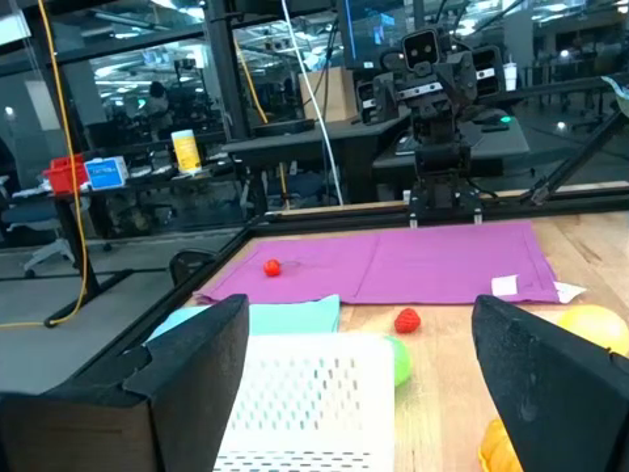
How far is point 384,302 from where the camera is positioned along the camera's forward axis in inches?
19.73

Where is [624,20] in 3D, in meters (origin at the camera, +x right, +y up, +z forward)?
(2.232, 1.553, 2.980)

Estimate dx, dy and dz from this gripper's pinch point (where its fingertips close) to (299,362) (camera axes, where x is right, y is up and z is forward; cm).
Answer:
(-2.4, -7.1, 19.5)

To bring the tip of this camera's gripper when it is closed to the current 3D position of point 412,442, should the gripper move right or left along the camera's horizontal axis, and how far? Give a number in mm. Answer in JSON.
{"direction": "right", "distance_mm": 58}

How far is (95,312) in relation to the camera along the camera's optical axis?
8.762 ft

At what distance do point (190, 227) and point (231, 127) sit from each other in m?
2.778

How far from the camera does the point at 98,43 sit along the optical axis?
358.7 cm

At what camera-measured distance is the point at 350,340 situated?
29.2 centimetres

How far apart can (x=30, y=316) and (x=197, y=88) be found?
2.102m

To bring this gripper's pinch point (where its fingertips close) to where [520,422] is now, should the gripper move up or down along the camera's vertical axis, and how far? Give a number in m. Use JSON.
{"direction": "down", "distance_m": 0.017}

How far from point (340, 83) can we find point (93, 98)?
127.13 inches

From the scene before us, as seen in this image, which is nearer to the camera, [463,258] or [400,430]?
[400,430]

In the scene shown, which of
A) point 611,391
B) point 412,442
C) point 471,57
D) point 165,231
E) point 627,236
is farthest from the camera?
point 165,231

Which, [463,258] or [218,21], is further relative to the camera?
[218,21]

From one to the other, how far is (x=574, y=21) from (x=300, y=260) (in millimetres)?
3456

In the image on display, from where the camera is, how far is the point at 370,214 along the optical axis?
31.80 inches

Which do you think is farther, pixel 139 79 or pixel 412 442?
pixel 139 79

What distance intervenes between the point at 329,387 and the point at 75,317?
2.791m

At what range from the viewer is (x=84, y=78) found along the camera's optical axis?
3668 mm

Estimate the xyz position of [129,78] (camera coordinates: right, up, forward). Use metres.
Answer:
(-1.562, 1.332, 3.607)

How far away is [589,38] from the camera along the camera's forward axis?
3056 mm

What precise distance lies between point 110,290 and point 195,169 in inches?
52.42

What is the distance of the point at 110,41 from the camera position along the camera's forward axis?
11.622ft

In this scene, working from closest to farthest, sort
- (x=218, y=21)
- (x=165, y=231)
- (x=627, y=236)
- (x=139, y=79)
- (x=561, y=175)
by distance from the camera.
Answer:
(x=627, y=236)
(x=561, y=175)
(x=218, y=21)
(x=139, y=79)
(x=165, y=231)

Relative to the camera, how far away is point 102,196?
7.530 feet

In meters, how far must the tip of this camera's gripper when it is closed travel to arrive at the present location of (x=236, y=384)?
0.036

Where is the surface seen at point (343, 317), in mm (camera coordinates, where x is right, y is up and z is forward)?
(34, -95, 490)
